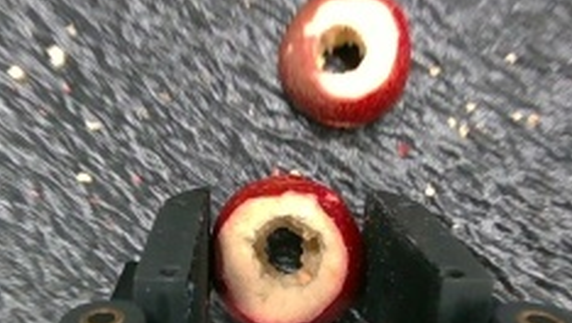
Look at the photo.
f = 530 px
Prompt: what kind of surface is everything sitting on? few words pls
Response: dark grey, rough textured surface

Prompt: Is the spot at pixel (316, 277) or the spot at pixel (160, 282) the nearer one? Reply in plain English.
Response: It looks like the spot at pixel (160, 282) is nearer.

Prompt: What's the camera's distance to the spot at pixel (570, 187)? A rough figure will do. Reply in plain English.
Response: Its depth is about 5 inches.

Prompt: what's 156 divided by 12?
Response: 156 divided by 12 is 13.

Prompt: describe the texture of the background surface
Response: It has a wrinkled, streaky texture in black and grey.

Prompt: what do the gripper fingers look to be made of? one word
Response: plastic

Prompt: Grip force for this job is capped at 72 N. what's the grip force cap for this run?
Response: The grip force is capped at 72 N.

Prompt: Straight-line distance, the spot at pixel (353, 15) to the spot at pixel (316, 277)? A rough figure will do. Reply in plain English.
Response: Straight line: 2 inches.

